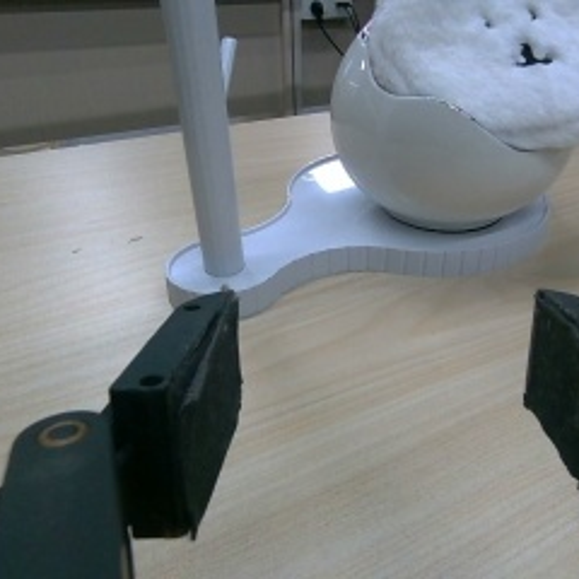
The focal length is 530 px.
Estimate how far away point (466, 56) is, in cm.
24.9
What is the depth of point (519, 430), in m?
0.192
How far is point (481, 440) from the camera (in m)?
0.188
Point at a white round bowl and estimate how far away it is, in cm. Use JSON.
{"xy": [435, 170], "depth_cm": 25.1}
